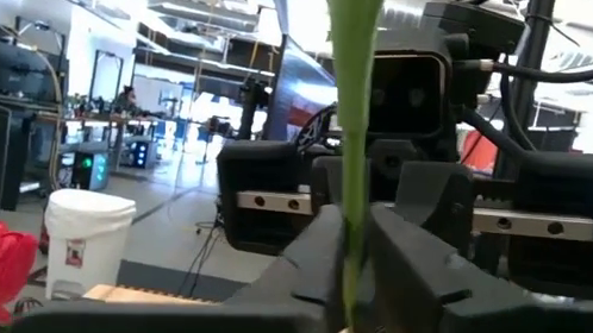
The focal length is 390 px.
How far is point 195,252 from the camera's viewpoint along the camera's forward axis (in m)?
3.498

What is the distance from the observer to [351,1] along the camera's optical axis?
7.9 centimetres

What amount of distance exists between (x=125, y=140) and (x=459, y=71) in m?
5.206

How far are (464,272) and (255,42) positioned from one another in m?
4.883

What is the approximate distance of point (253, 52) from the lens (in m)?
4.686

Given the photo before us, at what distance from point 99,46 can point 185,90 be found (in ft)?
3.472

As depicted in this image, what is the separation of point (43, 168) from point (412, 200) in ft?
15.888

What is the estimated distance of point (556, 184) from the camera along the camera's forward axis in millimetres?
150

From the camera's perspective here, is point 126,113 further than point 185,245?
Yes

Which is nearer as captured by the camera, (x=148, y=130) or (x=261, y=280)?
(x=261, y=280)

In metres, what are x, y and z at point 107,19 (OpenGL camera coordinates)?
(-2.212, 1.730, -4.640)

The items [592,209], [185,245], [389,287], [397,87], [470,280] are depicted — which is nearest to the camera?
[470,280]

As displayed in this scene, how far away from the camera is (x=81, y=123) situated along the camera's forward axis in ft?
14.753

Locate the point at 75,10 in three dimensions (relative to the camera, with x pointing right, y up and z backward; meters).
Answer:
(-2.469, 1.756, -4.439)

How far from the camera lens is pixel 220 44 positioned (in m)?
4.715

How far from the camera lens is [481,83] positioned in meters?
0.217

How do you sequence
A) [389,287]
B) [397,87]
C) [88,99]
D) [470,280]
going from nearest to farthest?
[470,280]
[389,287]
[397,87]
[88,99]

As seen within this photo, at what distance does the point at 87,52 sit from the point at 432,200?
518.1cm

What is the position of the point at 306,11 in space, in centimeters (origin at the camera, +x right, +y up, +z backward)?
(11.2, 165.7, -409.6)

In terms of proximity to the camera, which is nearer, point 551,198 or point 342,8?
point 342,8

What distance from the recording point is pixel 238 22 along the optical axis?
183.50 inches

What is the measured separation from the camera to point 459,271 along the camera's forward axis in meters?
0.066

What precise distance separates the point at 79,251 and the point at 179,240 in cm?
145.2
